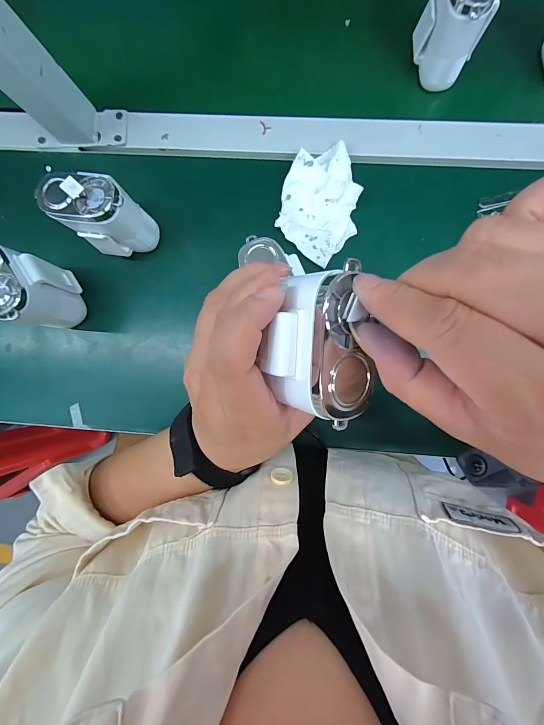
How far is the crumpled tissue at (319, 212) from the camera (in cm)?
32.5
